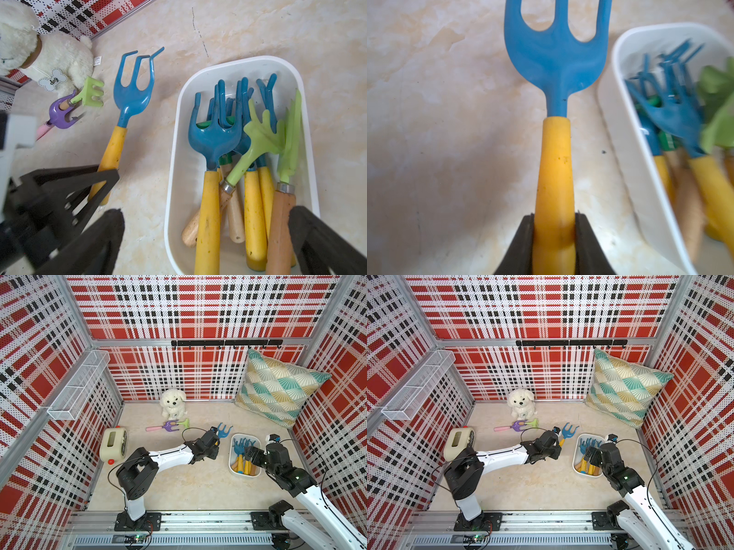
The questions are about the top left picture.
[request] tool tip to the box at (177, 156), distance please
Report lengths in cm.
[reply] My estimate: 15.5 cm.
